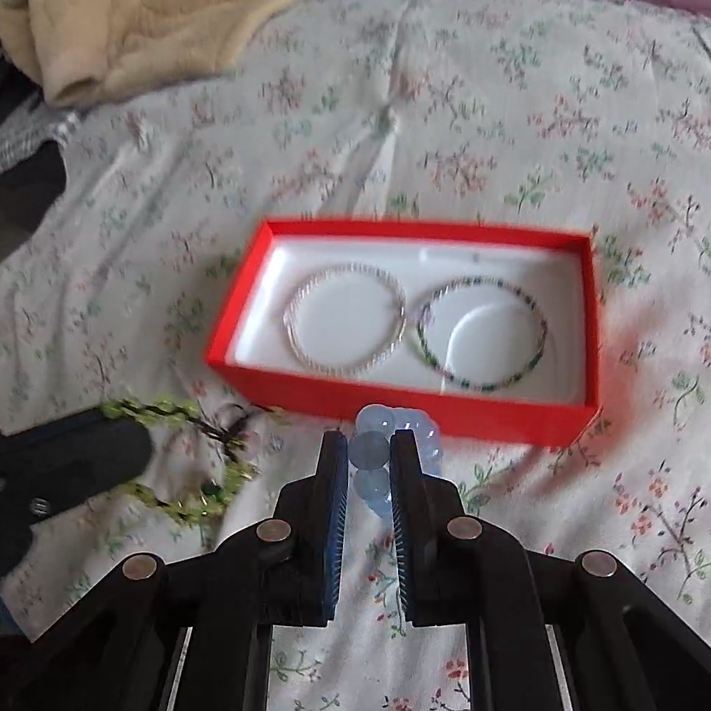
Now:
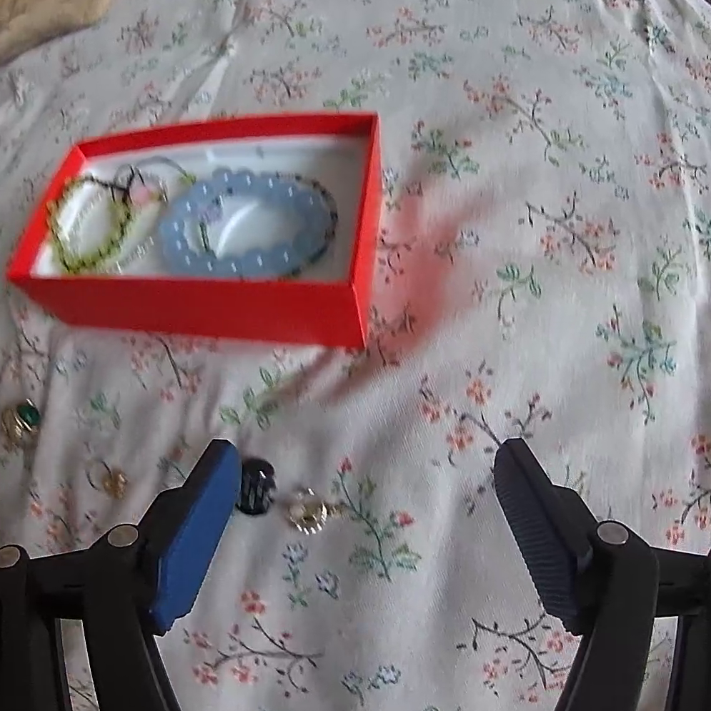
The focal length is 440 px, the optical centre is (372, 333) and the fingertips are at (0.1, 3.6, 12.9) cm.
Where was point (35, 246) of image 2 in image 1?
[231, 331]
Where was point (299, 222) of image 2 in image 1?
[517, 330]
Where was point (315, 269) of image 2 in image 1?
[534, 375]
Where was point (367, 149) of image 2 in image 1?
[583, 270]
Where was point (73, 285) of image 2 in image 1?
[286, 379]
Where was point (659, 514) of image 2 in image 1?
out of view
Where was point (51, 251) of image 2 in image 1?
[253, 341]
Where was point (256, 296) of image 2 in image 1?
[492, 410]
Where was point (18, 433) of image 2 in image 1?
[196, 510]
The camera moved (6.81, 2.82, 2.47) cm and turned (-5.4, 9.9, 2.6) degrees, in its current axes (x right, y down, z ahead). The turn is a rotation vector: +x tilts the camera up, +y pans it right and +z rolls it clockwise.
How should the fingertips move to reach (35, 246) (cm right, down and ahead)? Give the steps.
In image 1: (231, 331)
Lens distortion: too large to triangulate
Depth by eye ≈ 17.9 cm
Right of the camera ≈ -17.8 cm
Down from the camera ≈ -4.6 cm
From the fingertips = (right, down, depth) - fingertips = (-17.8, -4.6, 17.9) - (0.1, 3.6, 12.9) = (-17.9, -8.2, 5.0) cm
Between the fingers? no
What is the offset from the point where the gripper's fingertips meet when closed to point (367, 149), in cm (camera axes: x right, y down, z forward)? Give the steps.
In image 1: (583, 270)
Lens distortion: too large to triangulate
Depth by eye ≈ 19.0 cm
Right of the camera ≈ -0.2 cm
Down from the camera ≈ -8.4 cm
From the fingertips = (right, down, depth) - fingertips = (-0.2, -8.4, 19.0) - (0.1, 3.6, 12.9) = (-0.3, -12.0, 6.1) cm
Between the fingers? no
